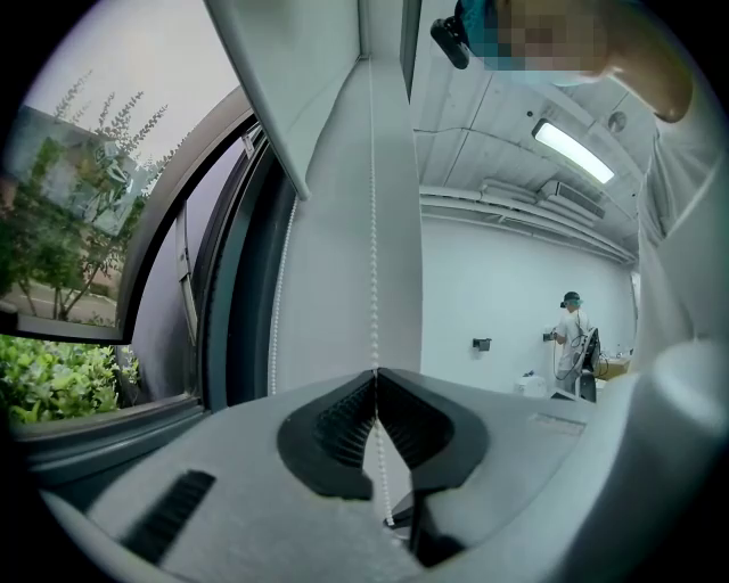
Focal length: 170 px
Question: Which object has the greater depth, the spot at pixel x=390, y=311 or the spot at pixel x=514, y=338?
Answer: the spot at pixel x=514, y=338

Question: Check whether the spot at pixel x=490, y=387 lies at a greater depth than the spot at pixel x=384, y=265. Yes or no?
Answer: yes

Question: Tell me the distance from the viewpoint to the spot at pixel x=279, y=344.
Answer: 0.24 m

Question: Tell me if the spot at pixel x=232, y=280 is nearer to the camera than 0.3 m. Yes or no?
Answer: yes

Question: Report the depth value at the spot at pixel x=435, y=279.
Answer: 1.76 m

Question: If you measured straight from the spot at pixel x=435, y=279 to the spot at pixel x=232, y=280 with a ruler, what would you get?
Answer: 1.81 m

Question: What is the distance between the spot at pixel x=514, y=338 and the spot at pixel x=390, y=311, measured point to point?
Answer: 2.20 m

